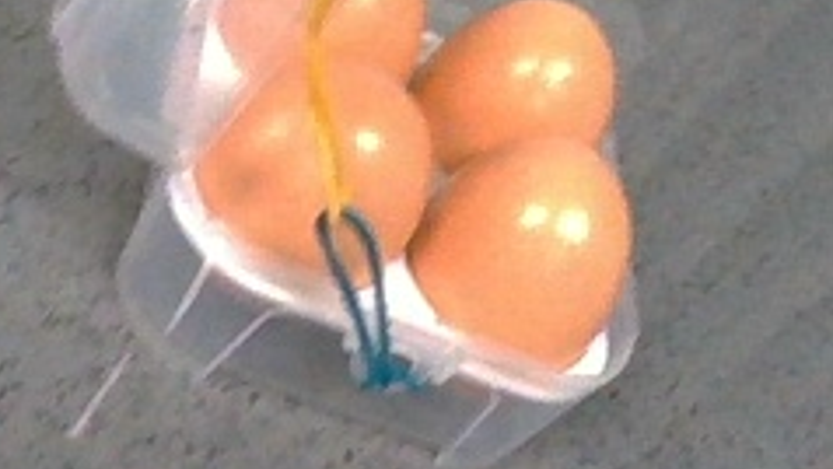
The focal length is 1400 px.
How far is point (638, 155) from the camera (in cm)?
39.8
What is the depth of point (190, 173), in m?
0.250
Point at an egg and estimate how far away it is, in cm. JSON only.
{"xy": [523, 246], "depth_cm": 25.3}
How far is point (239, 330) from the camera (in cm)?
26.0
